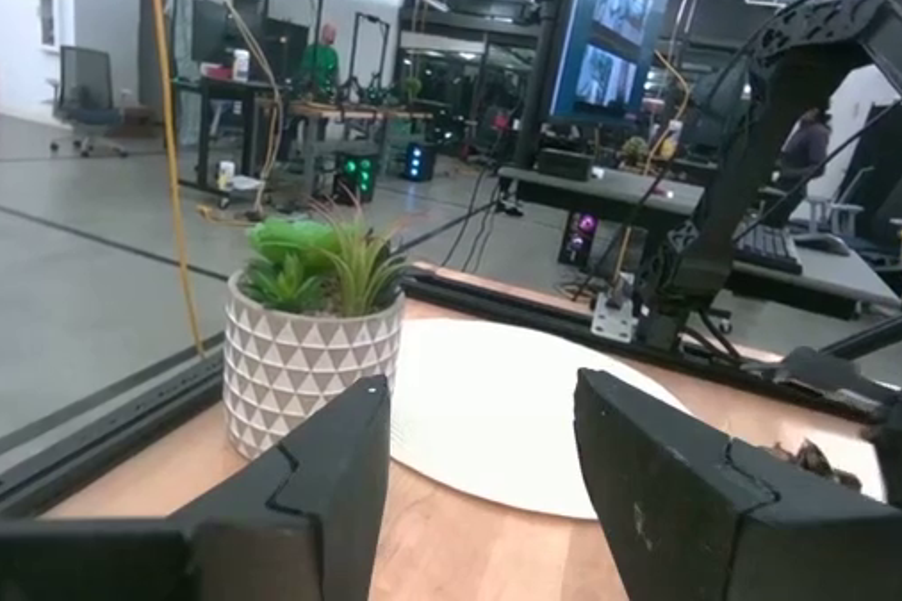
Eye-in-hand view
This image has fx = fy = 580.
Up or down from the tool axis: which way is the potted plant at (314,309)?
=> down
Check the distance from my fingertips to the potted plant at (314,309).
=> 312 millimeters
